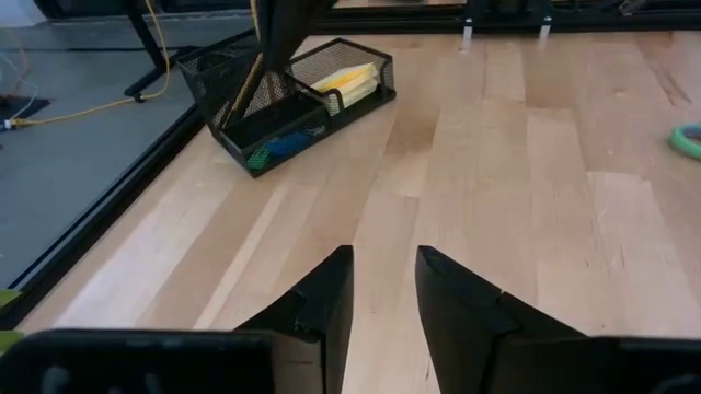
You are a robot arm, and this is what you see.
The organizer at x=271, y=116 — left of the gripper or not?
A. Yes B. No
A
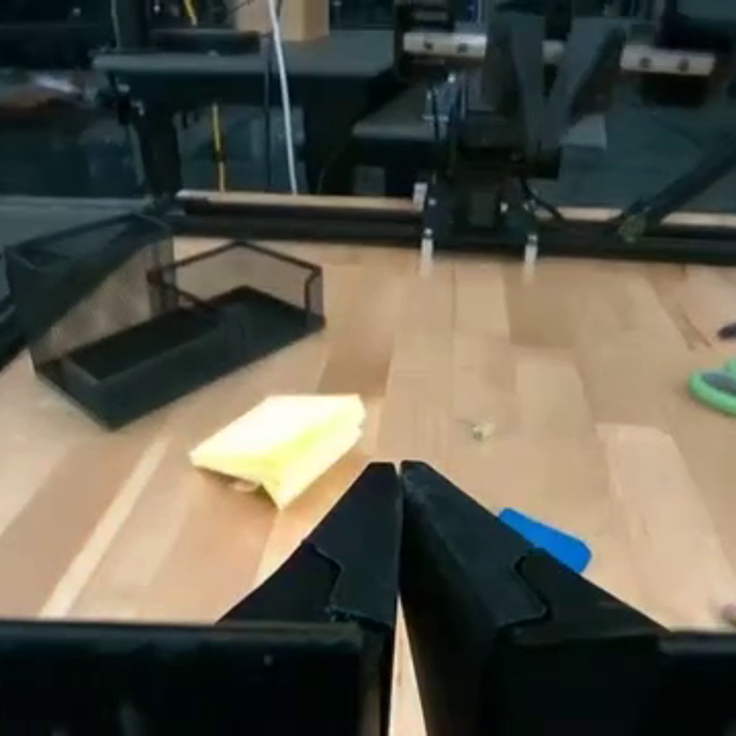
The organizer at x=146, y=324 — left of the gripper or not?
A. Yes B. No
A
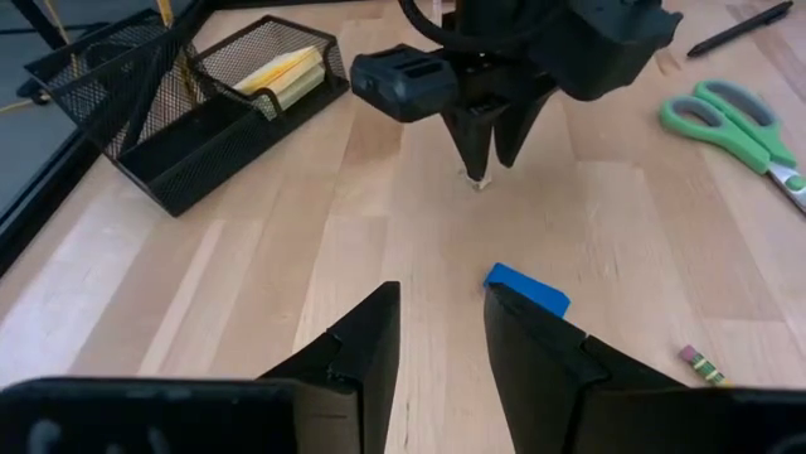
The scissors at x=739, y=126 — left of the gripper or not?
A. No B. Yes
A
